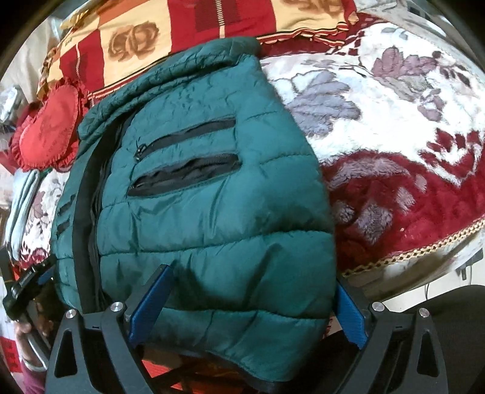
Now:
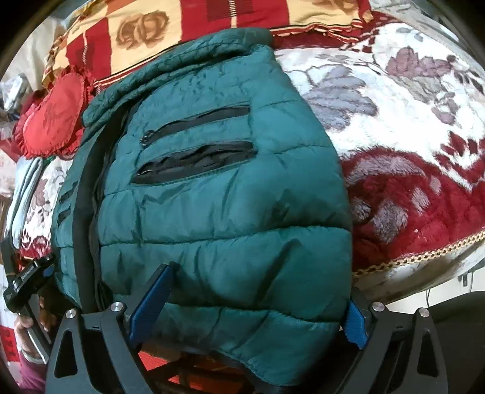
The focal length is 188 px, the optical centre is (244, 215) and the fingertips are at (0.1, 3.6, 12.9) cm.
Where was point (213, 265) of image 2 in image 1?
[203, 270]
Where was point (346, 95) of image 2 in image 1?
[330, 101]
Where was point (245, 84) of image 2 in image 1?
[231, 96]
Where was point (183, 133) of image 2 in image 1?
[174, 146]
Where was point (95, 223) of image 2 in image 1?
[94, 234]
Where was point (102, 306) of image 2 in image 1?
[102, 310]
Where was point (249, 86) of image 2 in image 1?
[234, 99]
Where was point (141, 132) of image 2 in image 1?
[134, 146]
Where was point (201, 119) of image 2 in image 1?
[190, 133]
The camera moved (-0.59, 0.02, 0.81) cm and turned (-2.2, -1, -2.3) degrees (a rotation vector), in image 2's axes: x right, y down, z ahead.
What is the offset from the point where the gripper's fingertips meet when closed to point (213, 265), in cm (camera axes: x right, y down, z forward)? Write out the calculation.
In image 1: (203, 270)
Lens distortion: small
Corrected for the turn = (203, 270) rotated by (2.2, 1, 2.3) degrees = (205, 260)
Shift in x = 205 − 213 = -8 px, too small to triangulate
Estimated depth ≈ 9.8 cm
Right of the camera = (x − centre x) × depth ÷ focal length = (213 − 244) × 9.8 ÷ 188 = -1.6 cm
Down from the camera = (y − centre y) × depth ÷ focal length = (265 − 215) × 9.8 ÷ 188 = 2.6 cm
From the fingertips = (right, down, depth) − fingertips = (-1.6, 2.6, 9.8) − (0.1, 3.6, 12.9) = (-1.7, -1.0, -3.1) cm
Between the fingers? maybe
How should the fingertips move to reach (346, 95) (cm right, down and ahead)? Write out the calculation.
In image 1: (330, 101)
Lens distortion: too large to triangulate
Estimated depth ≈ 13.7 cm
Right of the camera ≈ 10.1 cm
Down from the camera ≈ -11.8 cm
From the fingertips = (right, down, depth) − fingertips = (10.1, -11.8, 13.7) − (0.1, 3.6, 12.9) = (10.0, -15.4, 0.8) cm
Between the fingers? no
